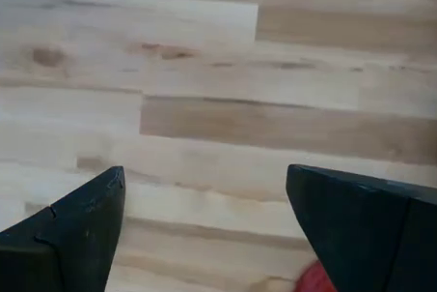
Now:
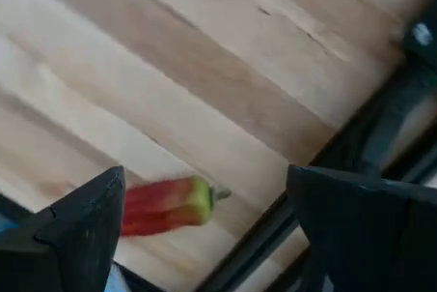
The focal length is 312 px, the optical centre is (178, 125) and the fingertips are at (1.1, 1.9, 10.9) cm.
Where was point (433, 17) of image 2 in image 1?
out of view
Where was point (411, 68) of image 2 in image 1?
out of view
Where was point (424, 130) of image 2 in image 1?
out of view
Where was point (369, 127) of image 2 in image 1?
out of view
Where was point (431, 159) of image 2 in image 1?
out of view
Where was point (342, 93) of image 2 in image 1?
out of view
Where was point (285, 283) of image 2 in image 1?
out of view
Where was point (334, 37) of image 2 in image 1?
[423, 57]
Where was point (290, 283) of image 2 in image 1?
out of view
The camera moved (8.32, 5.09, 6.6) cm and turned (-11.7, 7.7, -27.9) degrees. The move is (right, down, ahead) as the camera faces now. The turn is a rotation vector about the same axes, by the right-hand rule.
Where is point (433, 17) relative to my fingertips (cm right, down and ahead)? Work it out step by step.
In image 1: out of view, so can't triangulate
Depth by eye ≈ 21.0 cm
Right of the camera ≈ 17.4 cm
Down from the camera ≈ -7.3 cm
From the fingertips = (right, down, depth) − fingertips = (17.4, -7.3, 21.0) − (1.1, 1.9, 10.9) = (16.3, -9.2, 10.1) cm
Would closing now pinch that exact spot? no
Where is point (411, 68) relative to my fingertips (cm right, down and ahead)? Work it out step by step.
In image 1: out of view, so can't triangulate
Depth by eye ≈ 22.6 cm
Right of the camera ≈ 17.1 cm
Down from the camera ≈ -4.2 cm
From the fingertips = (right, down, depth) − fingertips = (17.1, -4.2, 22.6) − (1.1, 1.9, 10.9) = (16.0, -6.1, 11.7) cm
Would closing now pinch that exact spot? no
